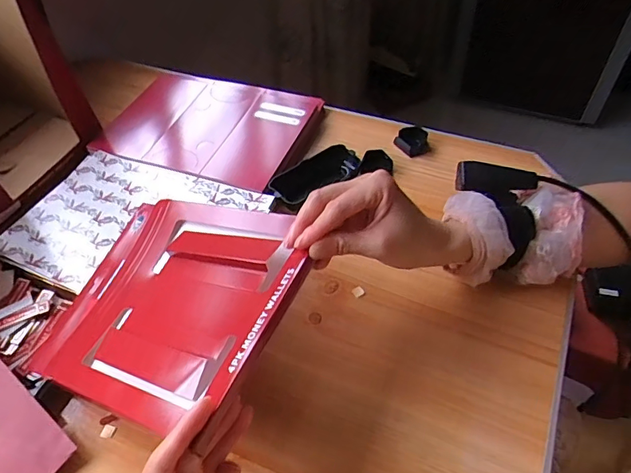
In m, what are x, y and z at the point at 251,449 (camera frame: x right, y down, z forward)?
(-0.052, 0.174, 0.370)

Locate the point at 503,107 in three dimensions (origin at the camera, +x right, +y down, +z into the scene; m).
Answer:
(0.778, -0.532, 1.879)

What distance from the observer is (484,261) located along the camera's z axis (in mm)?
402

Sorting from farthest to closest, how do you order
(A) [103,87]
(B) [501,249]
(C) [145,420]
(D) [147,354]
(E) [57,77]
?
(A) [103,87] → (E) [57,77] → (B) [501,249] → (D) [147,354] → (C) [145,420]

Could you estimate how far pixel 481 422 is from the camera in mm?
373

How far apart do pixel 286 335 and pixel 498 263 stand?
0.206 m

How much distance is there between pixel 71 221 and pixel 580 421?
598mm

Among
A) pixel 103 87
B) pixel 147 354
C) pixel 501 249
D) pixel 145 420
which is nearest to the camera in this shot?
pixel 145 420

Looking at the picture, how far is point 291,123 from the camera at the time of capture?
609 mm

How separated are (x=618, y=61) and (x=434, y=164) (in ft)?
4.223

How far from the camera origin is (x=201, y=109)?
64.8 centimetres

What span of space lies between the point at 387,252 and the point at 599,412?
57.8 centimetres

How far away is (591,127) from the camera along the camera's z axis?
5.969 feet

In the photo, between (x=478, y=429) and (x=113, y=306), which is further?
(x=113, y=306)

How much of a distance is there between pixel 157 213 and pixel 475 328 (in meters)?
0.335

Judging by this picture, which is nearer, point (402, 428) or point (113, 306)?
point (402, 428)

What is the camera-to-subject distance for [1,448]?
374mm

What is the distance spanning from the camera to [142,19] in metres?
1.407

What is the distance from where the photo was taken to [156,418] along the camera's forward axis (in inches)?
12.24

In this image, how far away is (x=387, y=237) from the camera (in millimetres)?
362

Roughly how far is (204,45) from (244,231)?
4.177 ft

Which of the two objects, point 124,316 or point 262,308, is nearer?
point 262,308

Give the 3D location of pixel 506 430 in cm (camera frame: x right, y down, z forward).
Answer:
(15.5, 15.7, 36.7)
